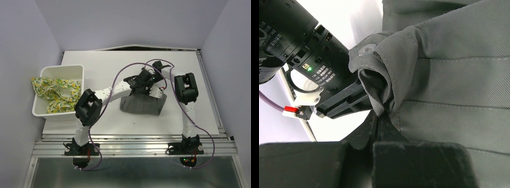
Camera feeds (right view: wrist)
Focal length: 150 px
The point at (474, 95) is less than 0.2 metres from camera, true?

Yes

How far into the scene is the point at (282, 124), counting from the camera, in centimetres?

About 50.1 centimetres from the camera.

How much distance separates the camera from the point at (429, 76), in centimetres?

Looks like 17.8 centimetres.

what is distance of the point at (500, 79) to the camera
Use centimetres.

About 14.7 centimetres from the camera.

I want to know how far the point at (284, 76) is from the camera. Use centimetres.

Maybe 51.1 centimetres.

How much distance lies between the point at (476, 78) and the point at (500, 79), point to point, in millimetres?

The distance is about 20 millimetres.

